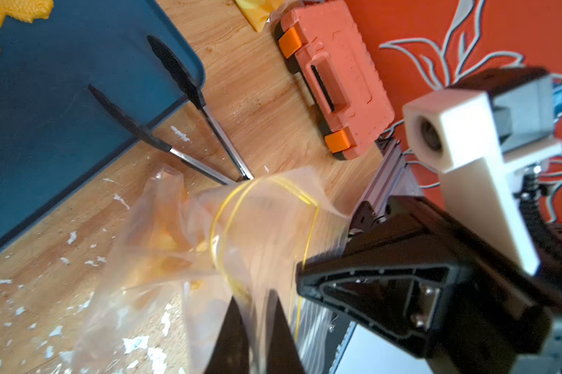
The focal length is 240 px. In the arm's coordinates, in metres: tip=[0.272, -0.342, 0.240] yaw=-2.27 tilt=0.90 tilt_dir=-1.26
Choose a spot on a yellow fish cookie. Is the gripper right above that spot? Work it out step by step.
Yellow fish cookie: pixel (11, 2)
Where the gripper would land: (153, 257)
Gap right in the image ≈ -0.152 m
Gap up in the image ≈ 0.225 m
Image right, in the arm's axes = (cos(yaw), sin(yaw)) = (cos(-2.27), sin(-2.27)) = (-0.644, -0.765)
Image up, in the arm's axes = (-sin(yaw), cos(yaw)) = (0.765, -0.644)
Move = gap right * image right + gap up * image up = -0.152 * (-0.644, -0.765) + 0.225 * (0.765, -0.644) = (0.270, -0.029) m
Goal = tip + move = (0.272, -0.342) + (0.270, -0.029) = (0.542, -0.371) m
Distance to move = sqrt(0.270^2 + (-0.029)^2) = 0.272 m
Lined up (within 0.02 m)? 0.272 >= 0.02, so no
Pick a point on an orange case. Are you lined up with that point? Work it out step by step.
Orange case: pixel (334, 73)
Where the gripper would land: (153, 257)
Gap right in the image ≈ 0.263 m
Gap up in the image ≈ 0.281 m
Image right, in the arm's axes = (cos(yaw), sin(yaw)) = (cos(-2.27), sin(-2.27)) = (-0.644, -0.765)
Image up, in the arm's axes = (-sin(yaw), cos(yaw)) = (0.765, -0.644)
Move = gap right * image right + gap up * image up = 0.263 * (-0.644, -0.765) + 0.281 * (0.765, -0.644) = (0.046, -0.382) m
Goal = tip + move = (0.272, -0.342) + (0.046, -0.382) = (0.318, -0.724) m
Distance to move = sqrt(0.046^2 + (-0.382)^2) = 0.385 m
Lined up (within 0.02 m)? 0.385 >= 0.02, so no
